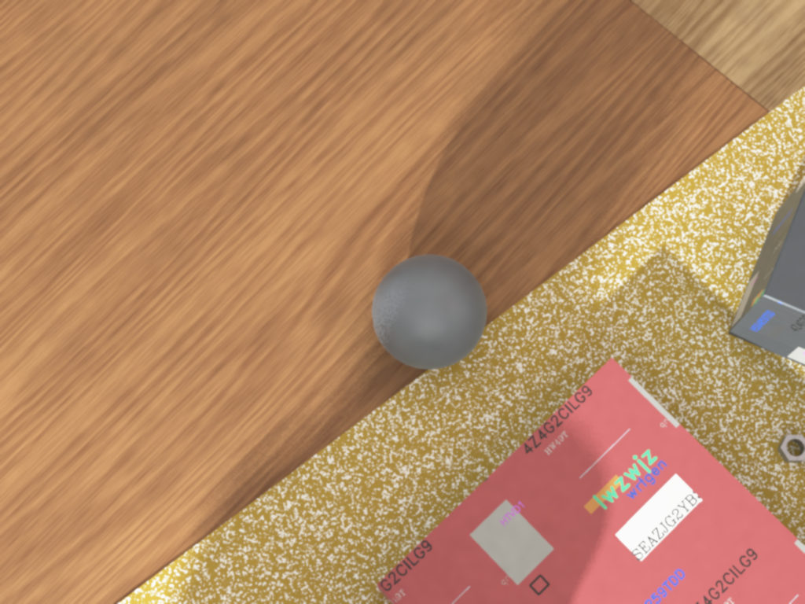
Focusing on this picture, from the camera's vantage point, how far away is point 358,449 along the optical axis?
65.7cm

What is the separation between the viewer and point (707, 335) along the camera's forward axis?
673 mm

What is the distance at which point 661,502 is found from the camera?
61.8 centimetres

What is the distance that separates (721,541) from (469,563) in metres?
0.118

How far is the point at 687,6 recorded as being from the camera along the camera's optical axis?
5.692ft

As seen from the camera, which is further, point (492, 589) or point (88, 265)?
point (88, 265)

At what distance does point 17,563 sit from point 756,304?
0.378 m

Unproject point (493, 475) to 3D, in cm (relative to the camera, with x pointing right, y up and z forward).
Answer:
(4.3, -8.2, 62.2)

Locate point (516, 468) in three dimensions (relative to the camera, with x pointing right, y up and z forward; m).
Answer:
(0.054, -0.079, 0.623)

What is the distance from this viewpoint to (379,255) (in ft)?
2.255

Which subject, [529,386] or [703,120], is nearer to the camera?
[529,386]

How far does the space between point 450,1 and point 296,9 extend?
8.5 centimetres

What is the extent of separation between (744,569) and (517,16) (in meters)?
0.319

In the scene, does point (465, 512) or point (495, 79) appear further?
point (495, 79)

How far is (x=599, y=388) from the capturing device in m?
0.634

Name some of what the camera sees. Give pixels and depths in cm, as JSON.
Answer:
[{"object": "ball", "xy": [429, 311], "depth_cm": 61.9}]

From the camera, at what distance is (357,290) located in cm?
68.2

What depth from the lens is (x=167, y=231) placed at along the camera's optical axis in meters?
0.691
